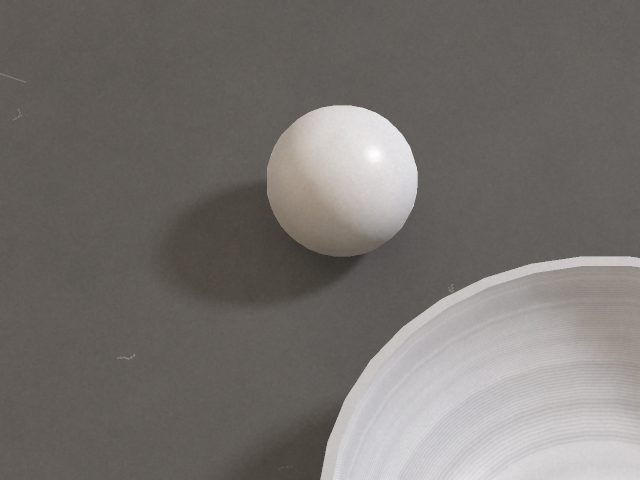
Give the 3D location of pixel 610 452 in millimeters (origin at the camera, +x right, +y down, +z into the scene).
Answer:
(77, 56, 599)

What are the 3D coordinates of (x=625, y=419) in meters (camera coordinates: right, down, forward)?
(0.082, 0.048, 0.601)

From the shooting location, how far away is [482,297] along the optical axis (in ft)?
1.92

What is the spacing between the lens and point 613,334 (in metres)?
0.60

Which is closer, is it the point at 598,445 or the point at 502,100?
the point at 598,445

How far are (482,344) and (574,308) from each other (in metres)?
0.03

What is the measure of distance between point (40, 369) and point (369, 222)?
0.323 feet

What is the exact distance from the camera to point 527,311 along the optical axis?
0.59 meters

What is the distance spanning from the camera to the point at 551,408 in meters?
0.60

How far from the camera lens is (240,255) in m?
0.64

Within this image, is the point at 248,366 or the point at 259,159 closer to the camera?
the point at 248,366

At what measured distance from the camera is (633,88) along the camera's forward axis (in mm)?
677

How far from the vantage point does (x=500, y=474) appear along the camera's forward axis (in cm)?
59.4

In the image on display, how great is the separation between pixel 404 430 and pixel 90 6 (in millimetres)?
188

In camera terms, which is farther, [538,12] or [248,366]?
[538,12]

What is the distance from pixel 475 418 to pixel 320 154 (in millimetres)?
83

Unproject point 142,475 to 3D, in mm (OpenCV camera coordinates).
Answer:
(-47, 62, 597)

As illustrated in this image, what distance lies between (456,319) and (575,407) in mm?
44

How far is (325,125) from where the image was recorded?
0.61 metres

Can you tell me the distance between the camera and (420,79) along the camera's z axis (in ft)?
2.22

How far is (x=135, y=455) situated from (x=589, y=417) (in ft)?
0.40
